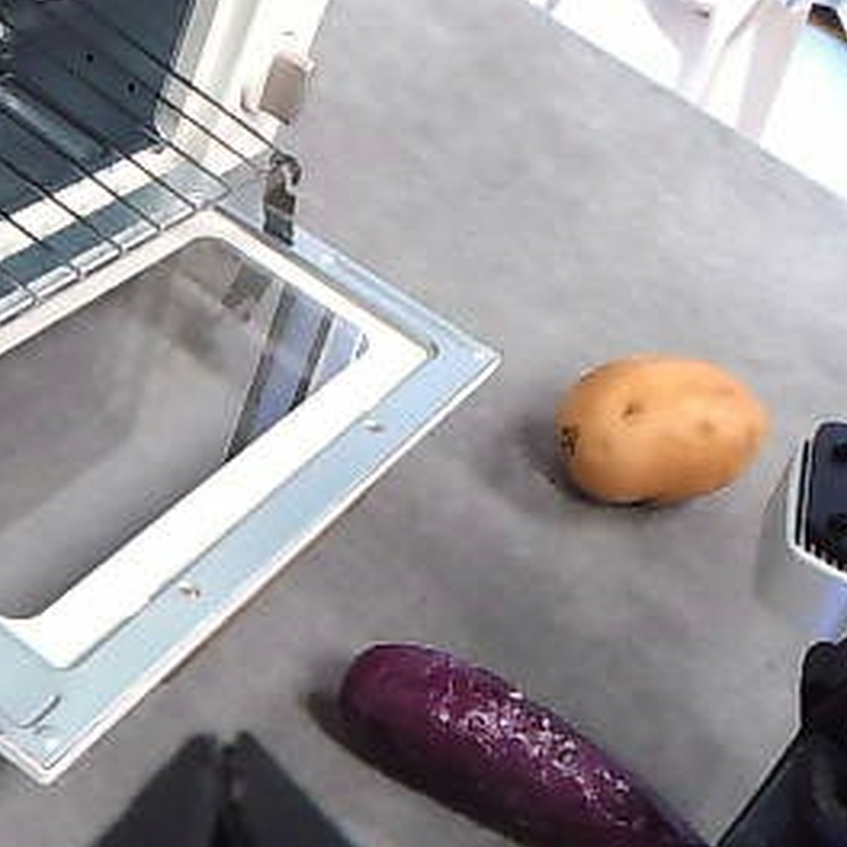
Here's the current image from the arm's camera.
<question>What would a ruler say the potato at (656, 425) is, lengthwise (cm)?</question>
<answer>8.6</answer>
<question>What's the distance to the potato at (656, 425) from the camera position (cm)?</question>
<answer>59.5</answer>
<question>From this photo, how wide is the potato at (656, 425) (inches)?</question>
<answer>2.4</answer>
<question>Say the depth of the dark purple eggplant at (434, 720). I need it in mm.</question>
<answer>478</answer>
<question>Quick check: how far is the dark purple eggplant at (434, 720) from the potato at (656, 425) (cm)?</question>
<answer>18.9</answer>
